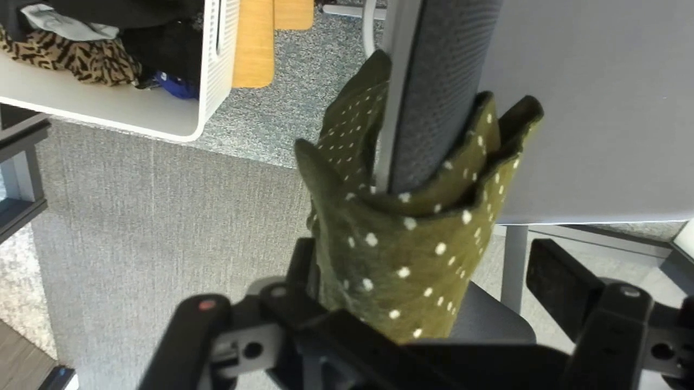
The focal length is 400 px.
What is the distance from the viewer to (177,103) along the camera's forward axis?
534 mm

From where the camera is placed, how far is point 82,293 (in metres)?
1.780

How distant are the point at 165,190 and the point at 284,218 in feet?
1.503

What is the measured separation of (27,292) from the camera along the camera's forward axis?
177.5 cm

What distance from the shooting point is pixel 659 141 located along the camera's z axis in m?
0.566

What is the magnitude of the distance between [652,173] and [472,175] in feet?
1.994

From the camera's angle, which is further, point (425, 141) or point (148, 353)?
point (148, 353)

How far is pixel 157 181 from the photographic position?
148.6 cm

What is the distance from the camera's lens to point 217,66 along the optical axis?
18.21 inches

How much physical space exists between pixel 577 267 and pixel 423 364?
8.2cm

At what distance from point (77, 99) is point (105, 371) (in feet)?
6.907

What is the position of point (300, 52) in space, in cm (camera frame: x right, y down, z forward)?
(-15.1, -45.2, 124.4)

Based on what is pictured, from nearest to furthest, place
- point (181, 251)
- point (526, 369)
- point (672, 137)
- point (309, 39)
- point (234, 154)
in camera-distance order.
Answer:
point (526, 369) < point (672, 137) < point (309, 39) < point (234, 154) < point (181, 251)

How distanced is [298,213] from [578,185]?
3.626ft

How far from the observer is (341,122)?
0.310 metres

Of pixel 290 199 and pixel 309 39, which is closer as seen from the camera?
pixel 309 39

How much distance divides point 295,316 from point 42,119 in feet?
5.003

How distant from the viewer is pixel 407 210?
12.1 cm

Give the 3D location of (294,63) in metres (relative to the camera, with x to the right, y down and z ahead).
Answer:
(-0.172, -0.422, 1.261)

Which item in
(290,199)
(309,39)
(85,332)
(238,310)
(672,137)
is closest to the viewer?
(238,310)

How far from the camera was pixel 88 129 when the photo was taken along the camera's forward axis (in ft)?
4.537

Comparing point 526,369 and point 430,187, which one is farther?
point 430,187

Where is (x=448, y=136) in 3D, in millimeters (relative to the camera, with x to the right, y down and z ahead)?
(31, -19, 124)
